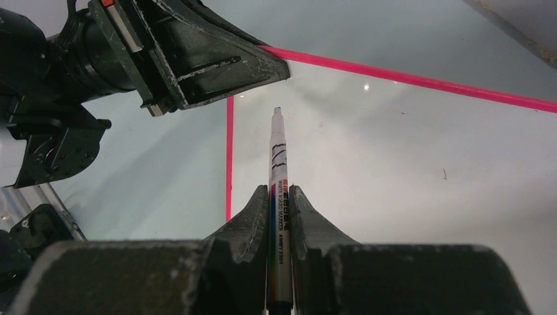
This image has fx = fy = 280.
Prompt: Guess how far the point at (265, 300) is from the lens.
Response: 9.0 centimeters

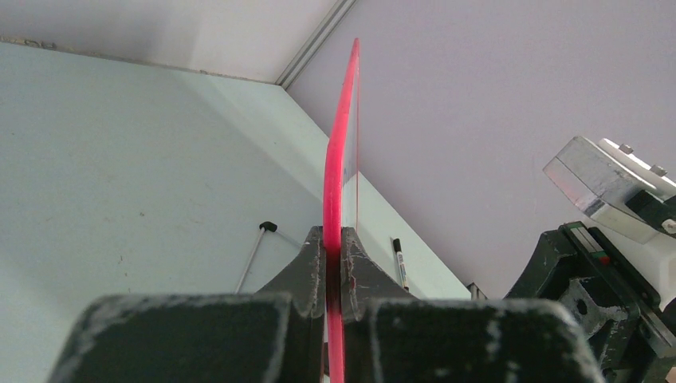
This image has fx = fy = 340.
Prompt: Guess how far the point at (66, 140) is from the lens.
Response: 34.1 centimeters

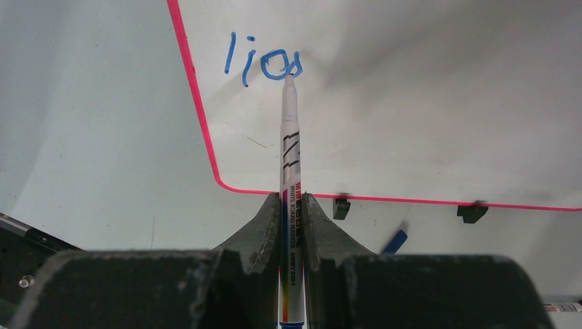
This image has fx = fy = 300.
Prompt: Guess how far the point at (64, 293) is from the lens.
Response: 3.1 centimeters

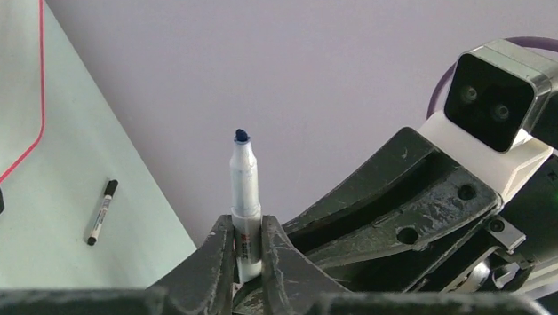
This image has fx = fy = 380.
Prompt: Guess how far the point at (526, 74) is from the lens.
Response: 17.4 centimeters

